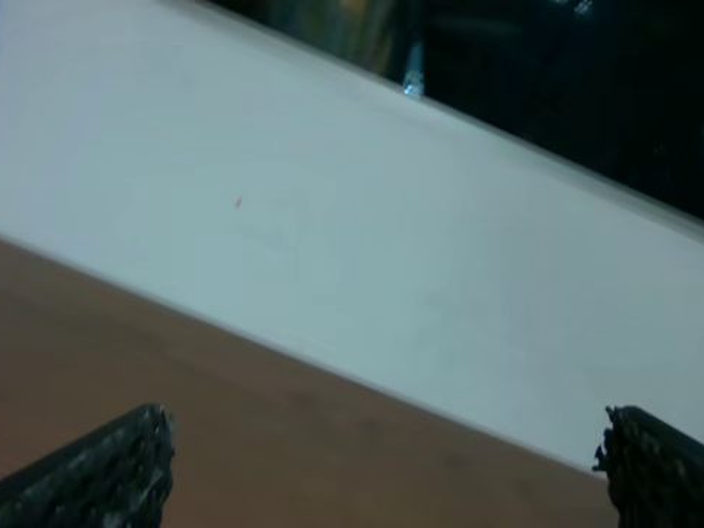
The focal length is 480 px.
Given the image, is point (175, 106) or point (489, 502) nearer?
point (489, 502)

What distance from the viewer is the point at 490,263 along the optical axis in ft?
2.018

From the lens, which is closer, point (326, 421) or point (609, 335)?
point (326, 421)

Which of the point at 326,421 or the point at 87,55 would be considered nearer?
the point at 326,421

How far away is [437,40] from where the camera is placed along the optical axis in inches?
23.91

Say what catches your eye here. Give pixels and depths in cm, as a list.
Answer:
- pale wall (355,250): 62.6 cm

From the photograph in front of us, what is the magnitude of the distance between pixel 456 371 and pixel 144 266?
44.5 centimetres

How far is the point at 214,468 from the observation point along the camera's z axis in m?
0.414

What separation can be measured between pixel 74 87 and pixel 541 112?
23.52 inches

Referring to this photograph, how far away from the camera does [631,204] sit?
586 millimetres

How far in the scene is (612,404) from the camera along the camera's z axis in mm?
642

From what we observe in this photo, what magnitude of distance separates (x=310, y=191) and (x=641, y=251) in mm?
439

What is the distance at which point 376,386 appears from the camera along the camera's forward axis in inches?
26.00

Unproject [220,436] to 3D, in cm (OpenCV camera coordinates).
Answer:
(-12.2, 16.1, 45.3)

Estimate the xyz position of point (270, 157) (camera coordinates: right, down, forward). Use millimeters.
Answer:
(-101, -134, 610)

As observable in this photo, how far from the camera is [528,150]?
58.2cm

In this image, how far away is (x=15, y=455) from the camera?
0.357m

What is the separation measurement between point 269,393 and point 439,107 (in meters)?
0.400
